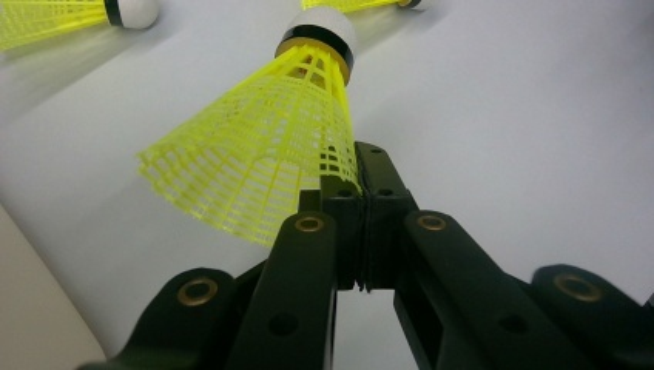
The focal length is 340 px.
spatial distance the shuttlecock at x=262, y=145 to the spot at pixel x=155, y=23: 149 mm
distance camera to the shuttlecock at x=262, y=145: 94 mm
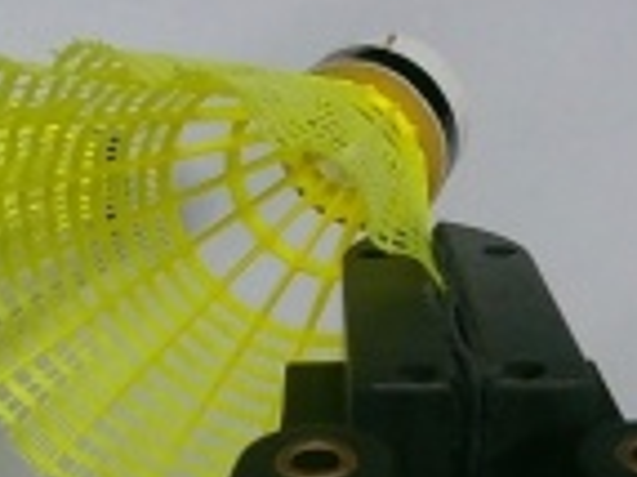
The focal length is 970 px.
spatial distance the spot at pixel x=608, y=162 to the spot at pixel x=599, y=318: 56 mm
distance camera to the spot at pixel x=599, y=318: 296 mm
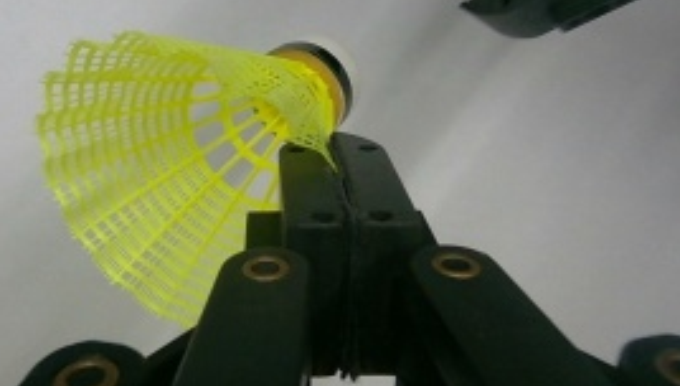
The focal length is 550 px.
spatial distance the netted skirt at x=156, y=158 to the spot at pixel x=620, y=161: 179 mm
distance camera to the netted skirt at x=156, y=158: 144 mm
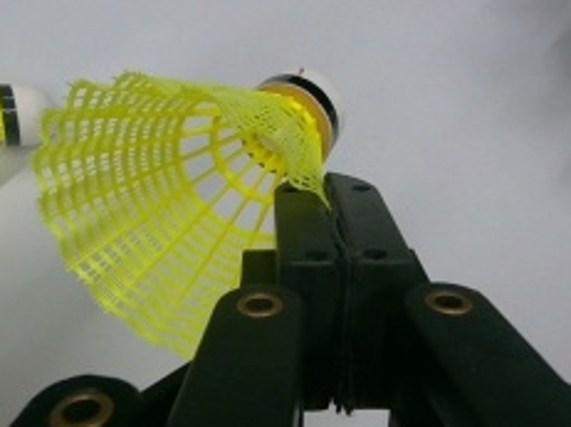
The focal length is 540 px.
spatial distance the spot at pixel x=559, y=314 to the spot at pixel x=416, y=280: 214 mm
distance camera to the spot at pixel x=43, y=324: 224 mm
